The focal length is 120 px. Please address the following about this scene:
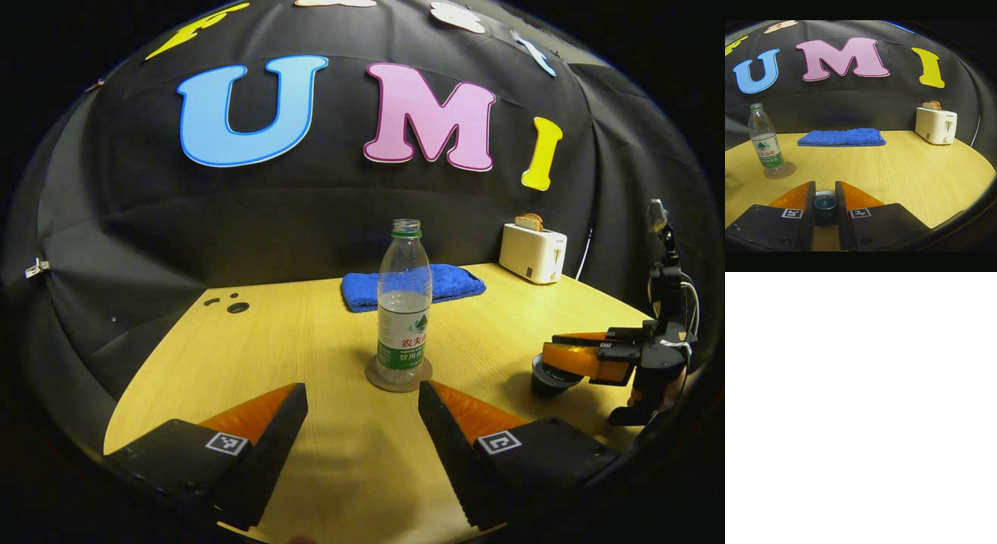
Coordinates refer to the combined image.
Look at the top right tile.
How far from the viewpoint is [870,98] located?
539mm

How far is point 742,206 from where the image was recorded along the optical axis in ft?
0.38

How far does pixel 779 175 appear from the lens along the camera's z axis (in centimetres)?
25.5

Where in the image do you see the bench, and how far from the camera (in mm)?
[903,170], 302 mm

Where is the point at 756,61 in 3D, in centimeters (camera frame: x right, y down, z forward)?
(-52.5, -50.5, 35.9)

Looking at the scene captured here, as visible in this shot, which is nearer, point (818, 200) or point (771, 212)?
point (771, 212)

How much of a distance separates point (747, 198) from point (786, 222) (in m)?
0.25

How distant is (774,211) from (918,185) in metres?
0.28

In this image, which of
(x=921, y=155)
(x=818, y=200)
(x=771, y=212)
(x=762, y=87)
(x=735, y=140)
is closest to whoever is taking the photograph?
(x=771, y=212)

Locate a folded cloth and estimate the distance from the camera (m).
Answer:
[842, 137], 0.515 m

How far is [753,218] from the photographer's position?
3.4cm

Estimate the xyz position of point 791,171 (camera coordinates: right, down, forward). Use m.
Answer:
(-0.187, 0.114, 0.283)

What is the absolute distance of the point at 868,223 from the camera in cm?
5.7

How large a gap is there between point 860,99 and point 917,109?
295mm

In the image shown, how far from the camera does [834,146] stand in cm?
45.4

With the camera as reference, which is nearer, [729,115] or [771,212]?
[771,212]

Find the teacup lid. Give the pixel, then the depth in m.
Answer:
(826,203), 0.096 m

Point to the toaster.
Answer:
(936, 125)

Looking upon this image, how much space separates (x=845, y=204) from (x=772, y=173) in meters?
0.28

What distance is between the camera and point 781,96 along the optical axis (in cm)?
49.2

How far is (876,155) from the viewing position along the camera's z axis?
0.39 meters
